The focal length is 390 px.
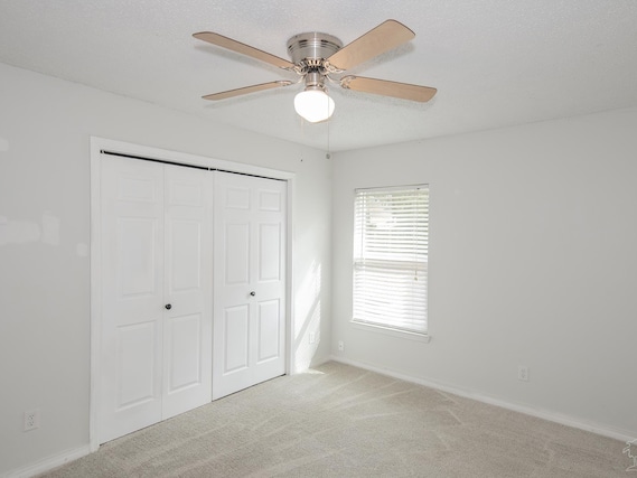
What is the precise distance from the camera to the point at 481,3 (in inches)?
64.6

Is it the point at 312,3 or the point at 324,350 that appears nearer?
the point at 312,3

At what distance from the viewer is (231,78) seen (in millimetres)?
2516

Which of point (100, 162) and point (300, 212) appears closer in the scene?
point (100, 162)

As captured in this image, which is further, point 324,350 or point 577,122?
point 324,350

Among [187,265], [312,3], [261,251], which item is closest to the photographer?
[312,3]

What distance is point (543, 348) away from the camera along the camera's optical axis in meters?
3.30

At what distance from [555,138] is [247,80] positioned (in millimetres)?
2541

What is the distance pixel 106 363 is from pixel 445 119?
10.7ft

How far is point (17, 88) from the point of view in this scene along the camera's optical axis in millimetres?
2460

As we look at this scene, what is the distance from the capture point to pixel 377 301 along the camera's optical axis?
4420 millimetres

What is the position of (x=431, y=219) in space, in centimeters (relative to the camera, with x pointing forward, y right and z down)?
(397, 115, -19)

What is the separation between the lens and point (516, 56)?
6.96ft

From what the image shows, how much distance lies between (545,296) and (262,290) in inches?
103

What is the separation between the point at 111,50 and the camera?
2205 millimetres

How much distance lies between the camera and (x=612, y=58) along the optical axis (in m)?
2.12

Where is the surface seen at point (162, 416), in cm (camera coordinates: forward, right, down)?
(321, -126, 144)

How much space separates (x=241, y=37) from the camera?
6.58 ft

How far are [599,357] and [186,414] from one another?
11.1ft

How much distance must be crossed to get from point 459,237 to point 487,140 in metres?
0.94

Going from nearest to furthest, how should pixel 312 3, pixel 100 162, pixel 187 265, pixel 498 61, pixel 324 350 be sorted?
pixel 312 3 < pixel 498 61 < pixel 100 162 < pixel 187 265 < pixel 324 350

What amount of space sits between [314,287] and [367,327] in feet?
2.51

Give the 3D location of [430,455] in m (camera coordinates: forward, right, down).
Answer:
(2.74, 0.79, 1.52)
